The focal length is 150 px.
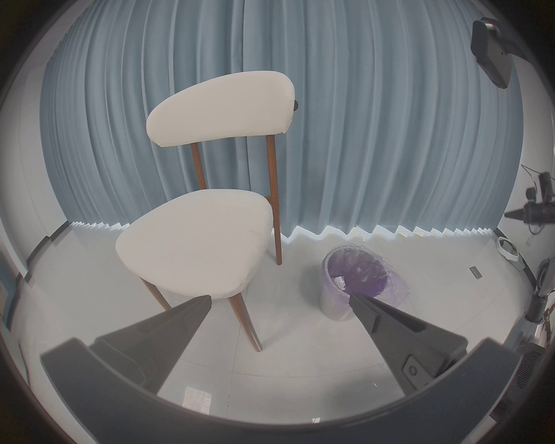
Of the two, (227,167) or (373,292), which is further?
(227,167)

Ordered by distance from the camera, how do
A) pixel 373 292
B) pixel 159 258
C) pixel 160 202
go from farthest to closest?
pixel 160 202 > pixel 373 292 > pixel 159 258

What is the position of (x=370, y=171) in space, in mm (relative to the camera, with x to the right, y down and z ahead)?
(516, -285, 731)

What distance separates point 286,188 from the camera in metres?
0.722

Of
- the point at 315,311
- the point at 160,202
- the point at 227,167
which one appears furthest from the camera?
the point at 160,202

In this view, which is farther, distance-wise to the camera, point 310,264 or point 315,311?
point 310,264

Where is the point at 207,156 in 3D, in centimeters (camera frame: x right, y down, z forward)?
(-32.6, -31.0, 63.0)

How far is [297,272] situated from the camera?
732 millimetres

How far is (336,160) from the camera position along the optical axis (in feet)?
2.287

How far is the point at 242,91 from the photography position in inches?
11.25

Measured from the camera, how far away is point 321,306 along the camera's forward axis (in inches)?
22.14

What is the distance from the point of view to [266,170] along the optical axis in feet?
2.340

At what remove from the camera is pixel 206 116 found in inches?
13.57

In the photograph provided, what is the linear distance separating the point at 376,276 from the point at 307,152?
2.034 feet

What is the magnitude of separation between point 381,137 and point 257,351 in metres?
1.093

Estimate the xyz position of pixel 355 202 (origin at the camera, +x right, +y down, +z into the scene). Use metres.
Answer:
(0.438, -0.111, 0.784)

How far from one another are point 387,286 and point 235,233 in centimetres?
46.2

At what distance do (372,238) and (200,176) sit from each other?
1054 millimetres

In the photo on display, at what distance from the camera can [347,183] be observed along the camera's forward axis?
0.767 metres

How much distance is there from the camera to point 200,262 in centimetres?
23.6

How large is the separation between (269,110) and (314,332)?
28.64 inches

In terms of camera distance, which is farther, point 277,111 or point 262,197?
point 262,197

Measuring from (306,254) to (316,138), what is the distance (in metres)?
0.606
